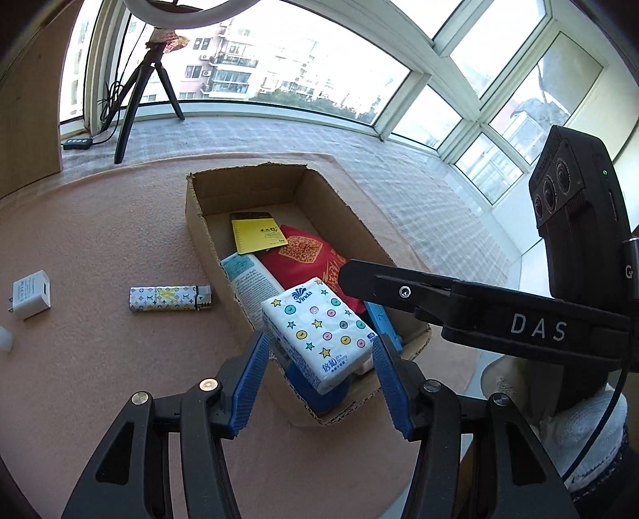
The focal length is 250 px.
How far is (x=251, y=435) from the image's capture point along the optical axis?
0.165 m

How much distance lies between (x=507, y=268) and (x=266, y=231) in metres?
0.912

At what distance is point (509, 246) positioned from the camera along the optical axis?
39.84 inches

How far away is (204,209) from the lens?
25.7cm

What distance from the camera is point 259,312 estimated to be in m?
0.193

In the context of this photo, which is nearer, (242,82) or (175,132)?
(175,132)

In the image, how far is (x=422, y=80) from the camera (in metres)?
0.613

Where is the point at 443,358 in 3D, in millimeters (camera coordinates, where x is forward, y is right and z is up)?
(313, 179, -125)

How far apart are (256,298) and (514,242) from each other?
1.566m

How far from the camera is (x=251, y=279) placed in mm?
204

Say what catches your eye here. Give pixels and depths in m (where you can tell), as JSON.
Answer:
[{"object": "lighter", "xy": [170, 298], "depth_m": 0.191}, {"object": "tabletop", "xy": [100, 359]}]

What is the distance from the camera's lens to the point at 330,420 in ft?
0.472

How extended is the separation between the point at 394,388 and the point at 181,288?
0.655ft

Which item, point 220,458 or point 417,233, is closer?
point 220,458

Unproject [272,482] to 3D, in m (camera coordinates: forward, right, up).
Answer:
(0.146, -0.040, -0.174)

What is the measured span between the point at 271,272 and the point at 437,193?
2.456 feet

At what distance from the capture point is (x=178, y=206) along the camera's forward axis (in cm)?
26.0
